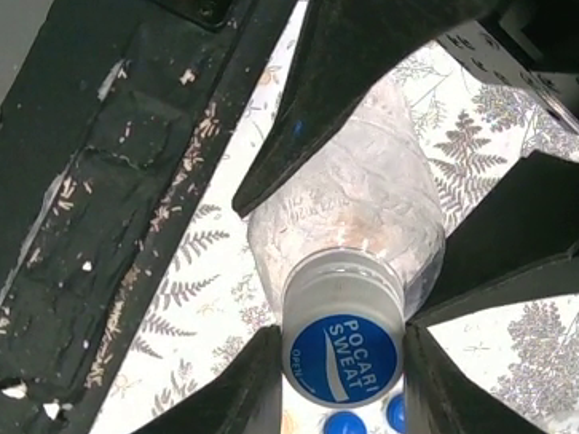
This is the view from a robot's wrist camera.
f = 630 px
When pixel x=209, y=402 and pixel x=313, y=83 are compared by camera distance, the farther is pixel x=313, y=83.
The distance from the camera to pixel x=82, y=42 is 45 centimetres.
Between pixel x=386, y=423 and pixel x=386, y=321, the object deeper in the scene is pixel x=386, y=321.
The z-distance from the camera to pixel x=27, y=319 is 43 centimetres.
